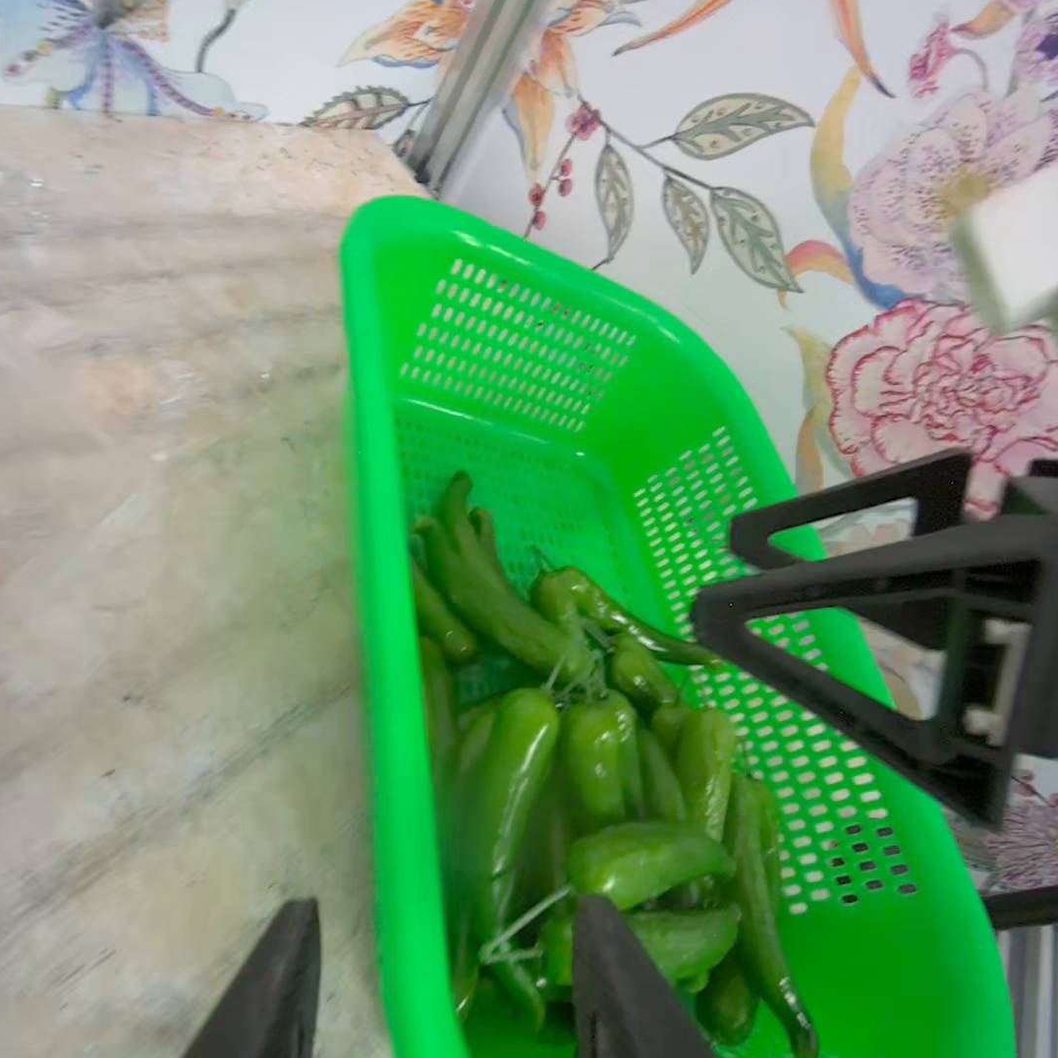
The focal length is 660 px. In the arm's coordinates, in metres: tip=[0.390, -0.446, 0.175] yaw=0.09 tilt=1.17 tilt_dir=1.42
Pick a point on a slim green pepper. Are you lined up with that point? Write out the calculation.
Slim green pepper: at (687, 941)
Going straight down, the gripper lands at: (203, 1022)
Offset right in the image ≈ 0.131 m
Offset up in the image ≈ 0.019 m
Image right, in the arm's axes = (cos(yaw), sin(yaw)) = (cos(0.09), sin(0.09)) = (0.996, 0.090)
Image up, in the arm's axes = (-sin(yaw), cos(yaw)) = (-0.090, 0.996)
Move = offset right · image right + offset up · image up = 0.131 · (0.996, 0.090) + 0.019 · (-0.090, 0.996) = (0.129, 0.031) m
New position = tip + move = (0.390, -0.446) + (0.129, 0.031) = (0.519, -0.415) m
Length of the move = √(0.129² + 0.031²) = 0.133 m
Lined up (within 0.02 m)? 0.133 ≥ 0.02, so no
